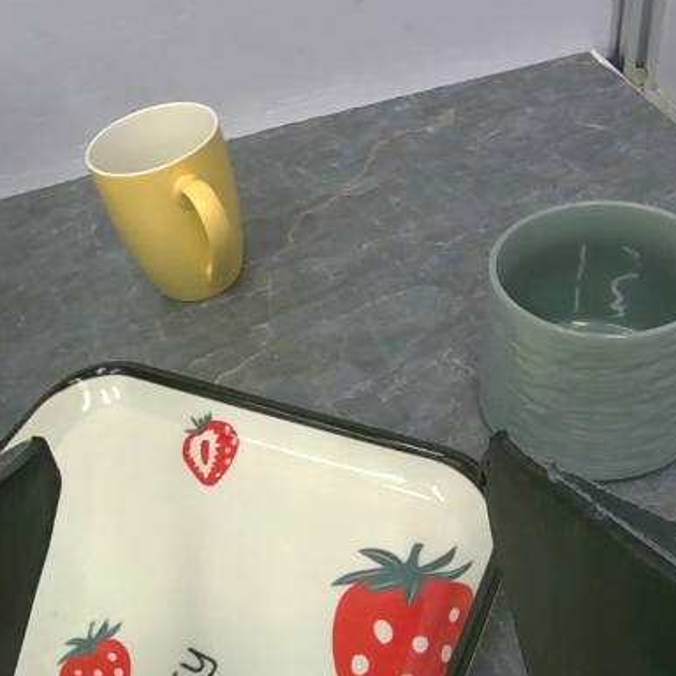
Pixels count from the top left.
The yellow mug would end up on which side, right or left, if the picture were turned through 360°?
left

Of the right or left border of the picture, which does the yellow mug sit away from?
right

